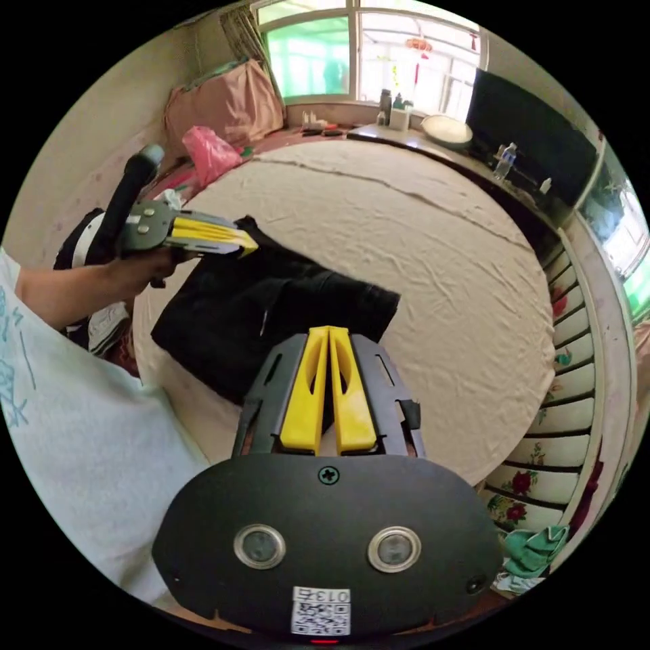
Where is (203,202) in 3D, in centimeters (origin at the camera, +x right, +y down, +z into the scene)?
(-47.1, -48.6, 53.5)

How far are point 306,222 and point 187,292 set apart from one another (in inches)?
12.91

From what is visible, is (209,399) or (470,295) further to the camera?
(470,295)

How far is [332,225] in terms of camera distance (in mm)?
437

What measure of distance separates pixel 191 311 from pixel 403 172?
841 mm

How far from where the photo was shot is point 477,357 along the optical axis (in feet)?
1.01

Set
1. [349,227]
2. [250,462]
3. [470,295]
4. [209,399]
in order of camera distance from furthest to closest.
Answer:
[349,227] > [470,295] > [209,399] > [250,462]

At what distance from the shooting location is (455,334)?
327 mm

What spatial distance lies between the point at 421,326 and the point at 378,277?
13.1 centimetres

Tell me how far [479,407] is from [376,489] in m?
0.38

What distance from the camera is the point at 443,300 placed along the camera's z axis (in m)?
0.35

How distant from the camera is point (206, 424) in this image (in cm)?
27.7

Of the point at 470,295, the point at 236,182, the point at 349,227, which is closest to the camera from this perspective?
the point at 470,295

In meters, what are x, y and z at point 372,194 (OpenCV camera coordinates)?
(0.141, -0.420, 0.490)

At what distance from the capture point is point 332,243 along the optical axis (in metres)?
0.41

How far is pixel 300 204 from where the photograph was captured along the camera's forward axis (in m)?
0.47

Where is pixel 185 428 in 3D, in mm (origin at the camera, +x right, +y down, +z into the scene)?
(-268, 187, 273)

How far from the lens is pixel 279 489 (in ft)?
0.13

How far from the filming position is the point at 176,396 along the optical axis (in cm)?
29.6

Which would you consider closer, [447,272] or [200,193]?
[447,272]

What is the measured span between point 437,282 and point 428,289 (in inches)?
1.44

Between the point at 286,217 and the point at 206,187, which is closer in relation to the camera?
the point at 286,217

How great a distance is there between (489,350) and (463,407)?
5.52 inches
